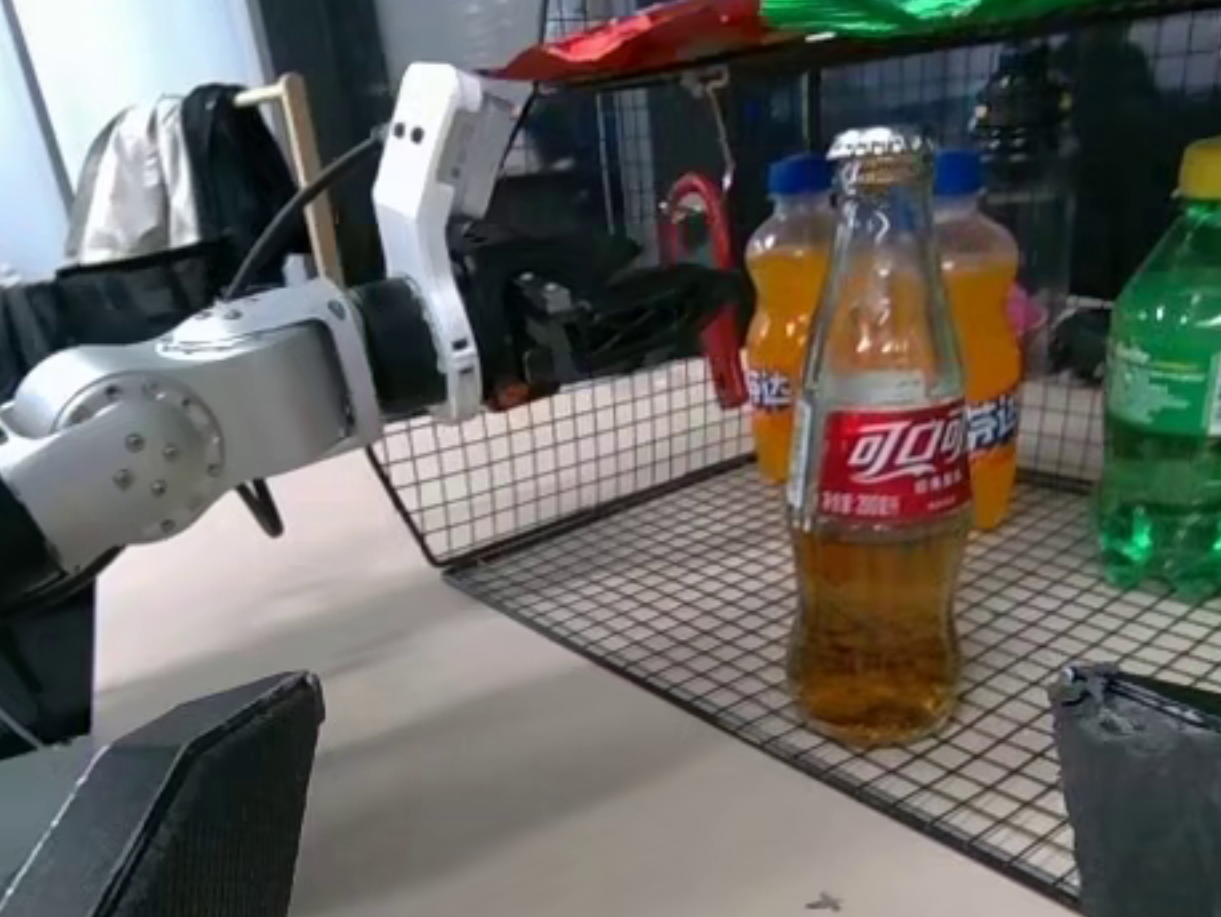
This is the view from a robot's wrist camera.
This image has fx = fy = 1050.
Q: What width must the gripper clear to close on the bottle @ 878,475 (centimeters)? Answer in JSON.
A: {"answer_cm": 4.7}
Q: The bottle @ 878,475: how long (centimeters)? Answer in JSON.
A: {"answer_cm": 17.9}
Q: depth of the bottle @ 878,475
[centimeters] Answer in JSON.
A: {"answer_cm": 29.4}
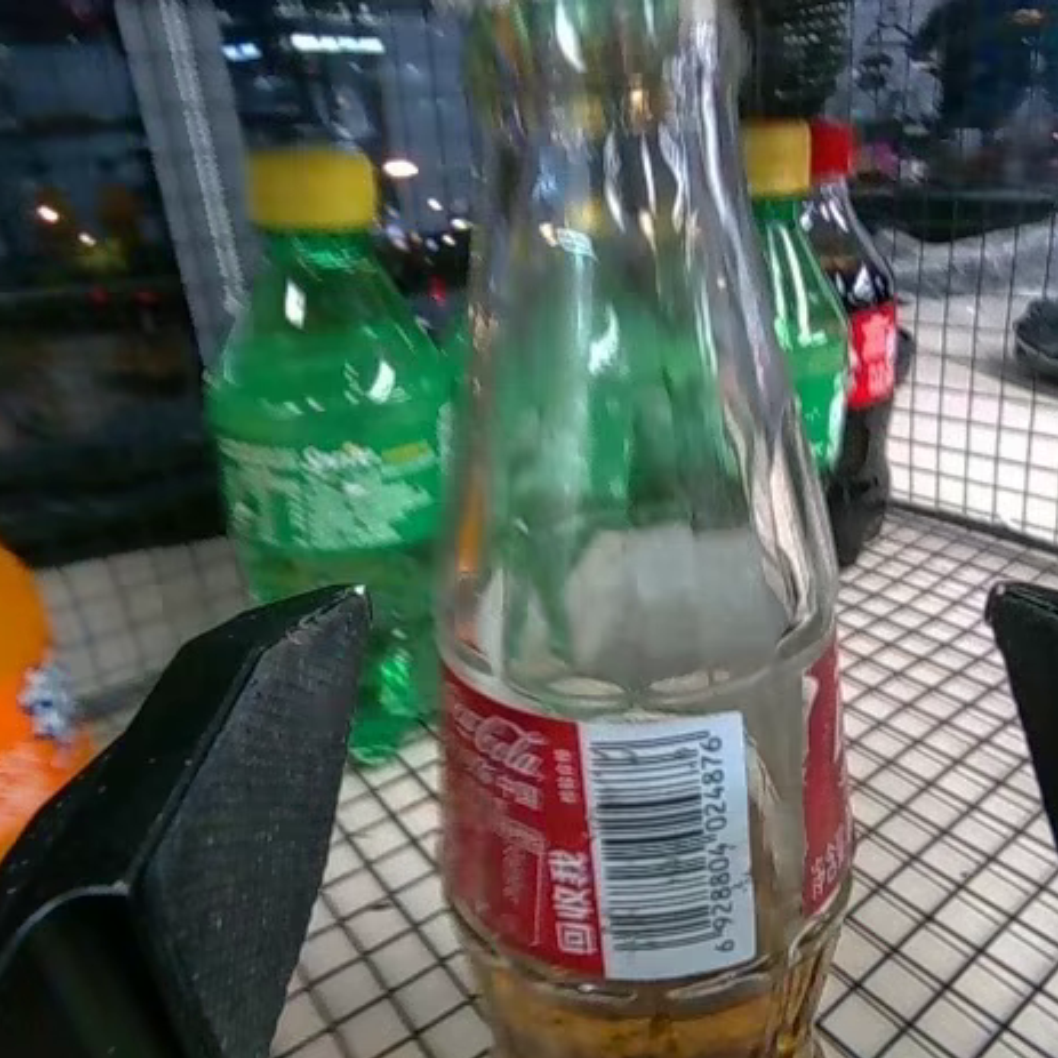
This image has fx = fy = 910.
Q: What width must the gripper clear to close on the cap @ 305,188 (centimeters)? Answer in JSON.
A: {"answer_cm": 1.8}
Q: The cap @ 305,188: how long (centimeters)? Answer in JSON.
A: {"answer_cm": 2.9}
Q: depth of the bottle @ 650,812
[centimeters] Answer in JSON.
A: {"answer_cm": 9.6}
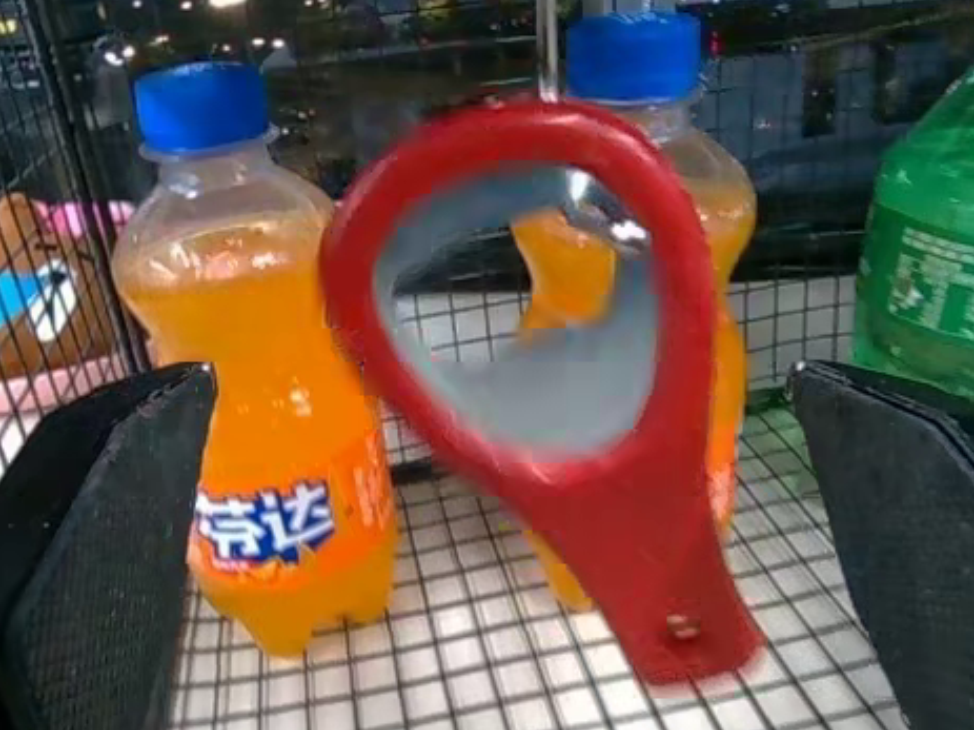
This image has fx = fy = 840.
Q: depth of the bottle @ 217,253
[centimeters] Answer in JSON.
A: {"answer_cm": 19.4}
